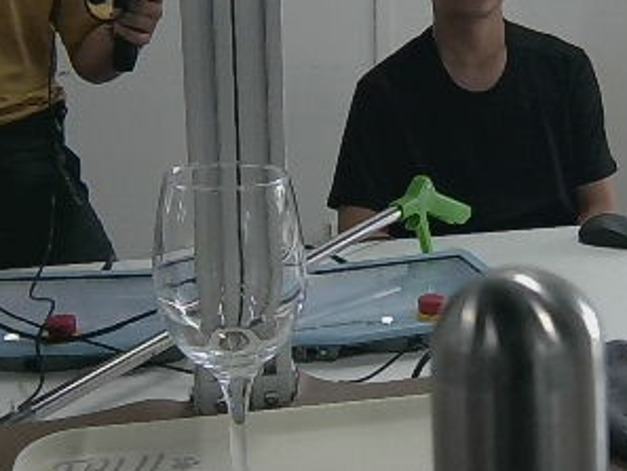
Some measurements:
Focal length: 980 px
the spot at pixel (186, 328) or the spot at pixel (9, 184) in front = spot at pixel (186, 328)
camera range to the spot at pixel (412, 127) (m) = 1.68
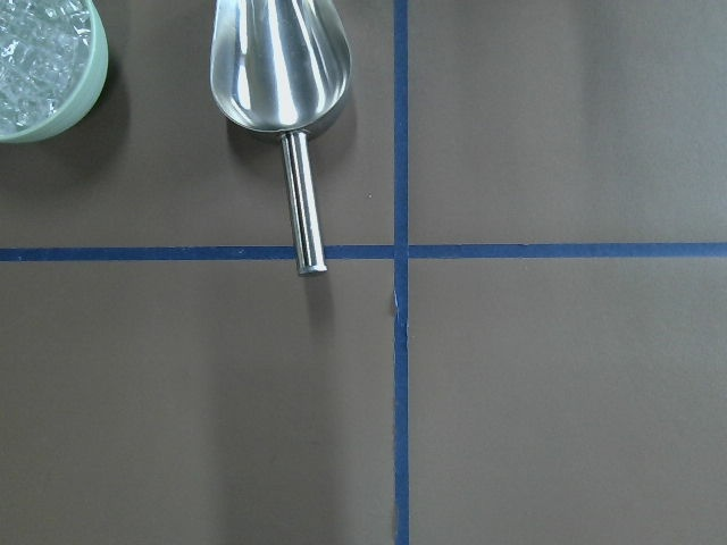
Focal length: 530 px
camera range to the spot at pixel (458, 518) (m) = 0.37
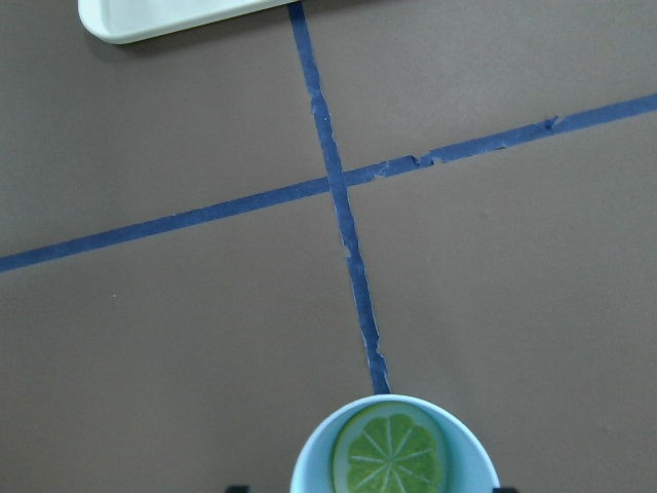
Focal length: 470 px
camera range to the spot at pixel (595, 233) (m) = 0.26
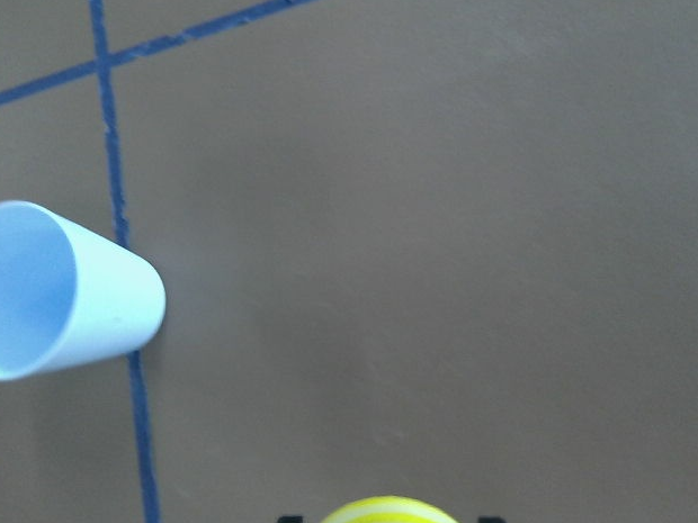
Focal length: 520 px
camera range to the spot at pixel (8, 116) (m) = 0.35
